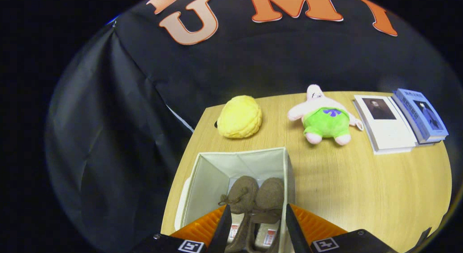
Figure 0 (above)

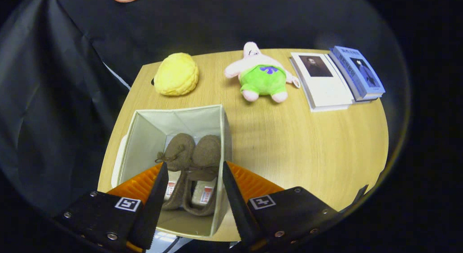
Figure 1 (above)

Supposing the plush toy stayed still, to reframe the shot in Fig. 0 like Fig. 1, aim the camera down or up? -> down
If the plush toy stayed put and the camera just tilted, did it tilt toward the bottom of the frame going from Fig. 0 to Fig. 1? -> yes
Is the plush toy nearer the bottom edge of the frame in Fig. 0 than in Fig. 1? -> yes
